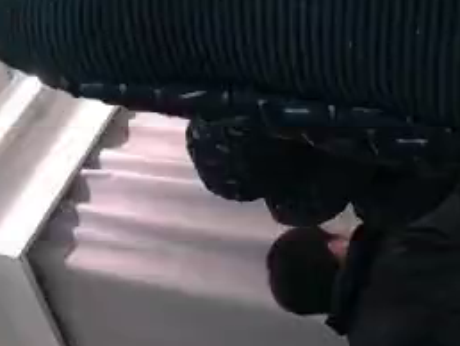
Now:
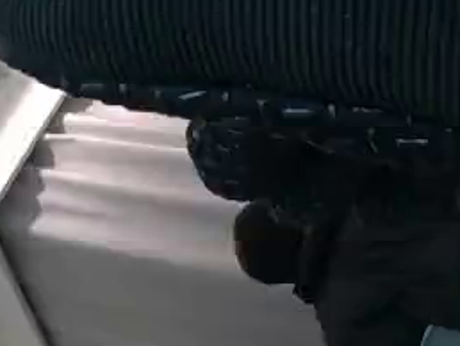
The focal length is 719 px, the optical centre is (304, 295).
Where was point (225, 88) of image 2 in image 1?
on the gripper
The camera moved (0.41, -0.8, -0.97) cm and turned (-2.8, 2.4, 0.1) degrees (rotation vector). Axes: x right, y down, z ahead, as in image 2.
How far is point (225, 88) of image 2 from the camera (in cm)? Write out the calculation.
Same point in image 1: it moves with the camera, so can't triangulate
Depth by eye ≈ 7.1 cm
